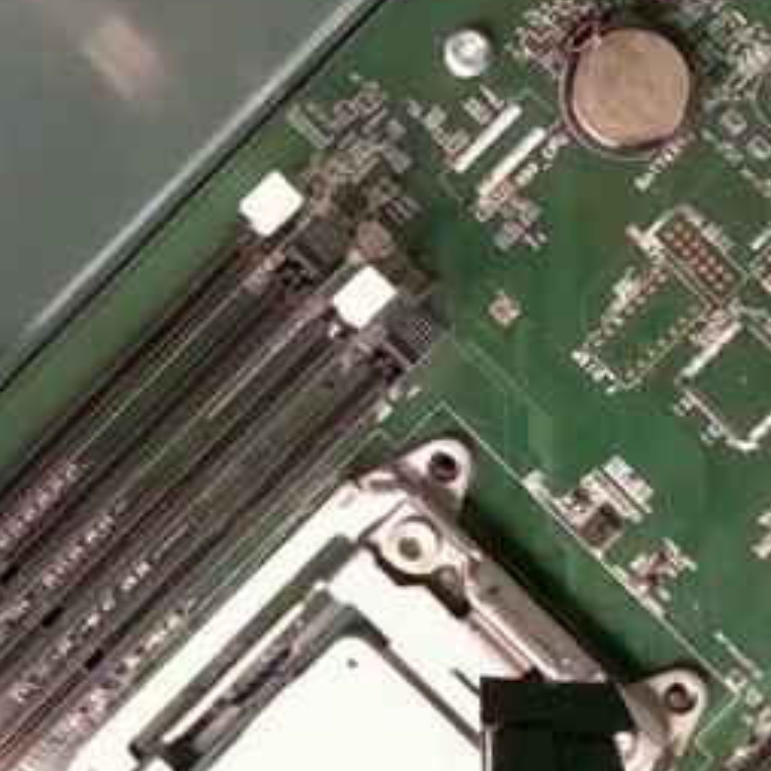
### Let's figure out how wide the round battery is. Answer in inches.
0.8

### how far the cpu cover seen at (450, 581) from the round battery seen at (626, 86)
Answer in inches.
3.4

### Tell me the distance from the camera to the cpu cover. Answer in inches.
7.8

### How far away from the viewer does the round battery sit (inches)?
7.8

